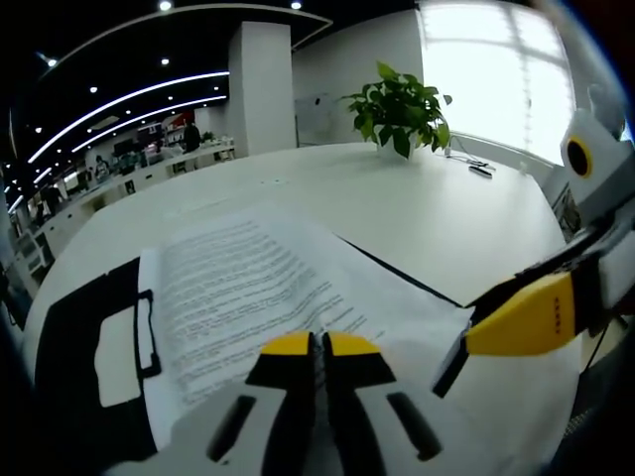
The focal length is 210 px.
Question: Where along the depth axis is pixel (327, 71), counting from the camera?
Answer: 2484 mm from the camera.

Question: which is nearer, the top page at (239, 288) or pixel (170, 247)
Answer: The top page at (239, 288).

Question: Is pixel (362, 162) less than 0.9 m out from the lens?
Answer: yes

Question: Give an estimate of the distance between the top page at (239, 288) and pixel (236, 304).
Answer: About 19 mm, straight-line.

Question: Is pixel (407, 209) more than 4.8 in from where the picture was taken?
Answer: yes

